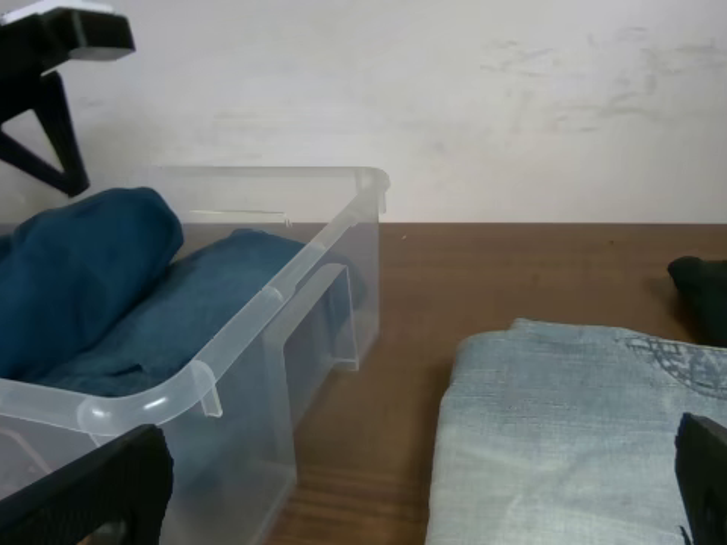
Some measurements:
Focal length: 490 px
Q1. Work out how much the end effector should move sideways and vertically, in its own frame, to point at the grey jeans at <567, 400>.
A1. right by 9.0 cm, then down by 10.7 cm

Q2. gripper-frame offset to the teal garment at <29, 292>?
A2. left by 26.4 cm, then down by 8.5 cm, then forward by 23.1 cm

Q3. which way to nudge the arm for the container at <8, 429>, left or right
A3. left

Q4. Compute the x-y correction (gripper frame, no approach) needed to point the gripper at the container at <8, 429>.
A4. left by 16.8 cm, then down by 7.6 cm

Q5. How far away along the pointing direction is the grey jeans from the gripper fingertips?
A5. 14.6 cm

